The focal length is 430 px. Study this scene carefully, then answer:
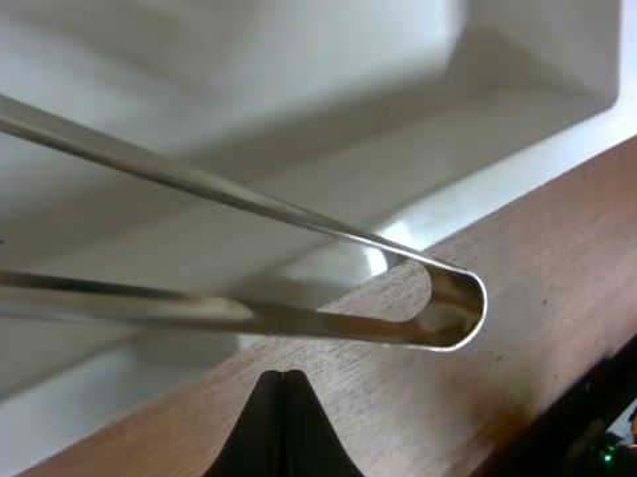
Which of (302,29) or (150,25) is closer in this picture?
(150,25)

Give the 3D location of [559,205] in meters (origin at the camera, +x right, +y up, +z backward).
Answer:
(0.140, 0.019, -0.262)

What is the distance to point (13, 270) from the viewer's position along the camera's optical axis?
0.358 ft

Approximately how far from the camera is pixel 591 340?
0.330m

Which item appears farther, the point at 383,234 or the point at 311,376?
the point at 311,376

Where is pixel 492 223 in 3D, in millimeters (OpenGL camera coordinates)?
(90, 8, -230)

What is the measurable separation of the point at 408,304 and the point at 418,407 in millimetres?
62

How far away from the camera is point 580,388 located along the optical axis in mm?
339

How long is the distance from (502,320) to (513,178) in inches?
5.51

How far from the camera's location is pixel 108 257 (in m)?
0.115

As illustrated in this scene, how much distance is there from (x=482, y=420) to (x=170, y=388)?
0.774 feet

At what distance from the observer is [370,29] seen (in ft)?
0.523

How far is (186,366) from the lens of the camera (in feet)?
0.298

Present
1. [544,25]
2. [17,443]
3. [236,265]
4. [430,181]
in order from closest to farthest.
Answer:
[17,443] → [236,265] → [430,181] → [544,25]

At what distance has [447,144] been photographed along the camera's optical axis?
0.503 ft

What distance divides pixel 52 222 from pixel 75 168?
1.6 cm

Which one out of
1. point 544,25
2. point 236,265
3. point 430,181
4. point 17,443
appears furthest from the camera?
point 544,25

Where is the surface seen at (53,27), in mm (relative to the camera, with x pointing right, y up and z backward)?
(-68, 54, -105)

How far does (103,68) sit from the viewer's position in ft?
0.371

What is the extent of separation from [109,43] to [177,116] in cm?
2.6

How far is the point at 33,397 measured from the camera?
0.250 feet

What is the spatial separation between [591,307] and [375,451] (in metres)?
0.200

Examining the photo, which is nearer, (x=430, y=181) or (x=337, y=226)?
(x=337, y=226)
